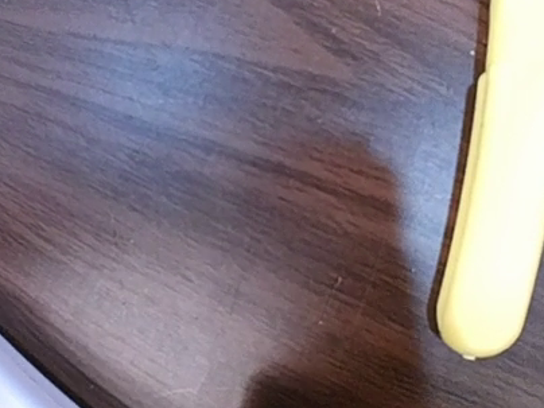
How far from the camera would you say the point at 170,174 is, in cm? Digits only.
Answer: 10.7
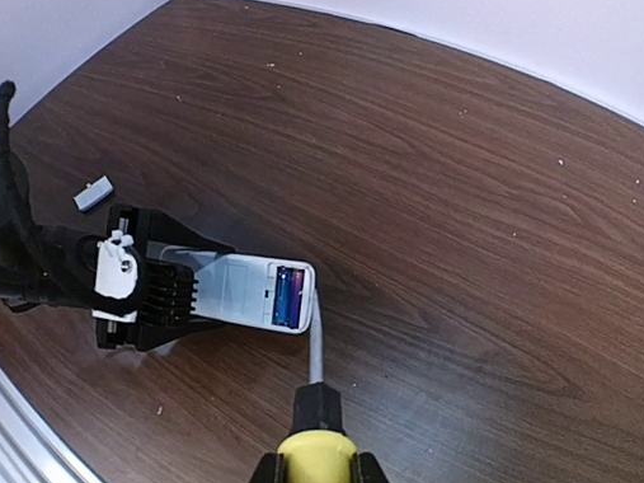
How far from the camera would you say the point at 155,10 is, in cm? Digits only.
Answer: 73.2
